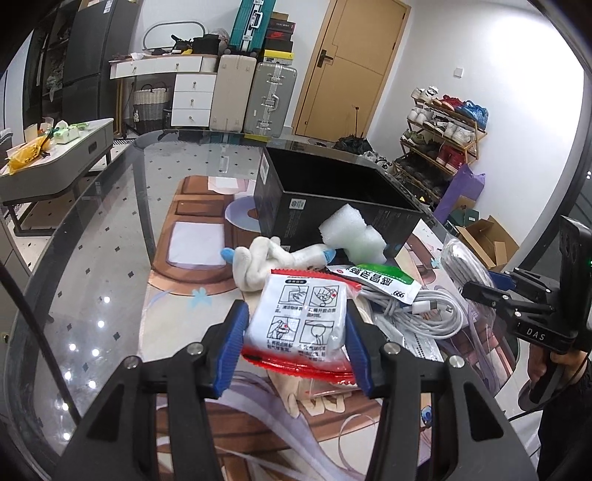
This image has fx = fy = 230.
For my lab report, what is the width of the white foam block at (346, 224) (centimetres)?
2.7 centimetres
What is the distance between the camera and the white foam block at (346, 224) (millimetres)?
195 millimetres
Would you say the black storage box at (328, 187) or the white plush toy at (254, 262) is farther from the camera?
The black storage box
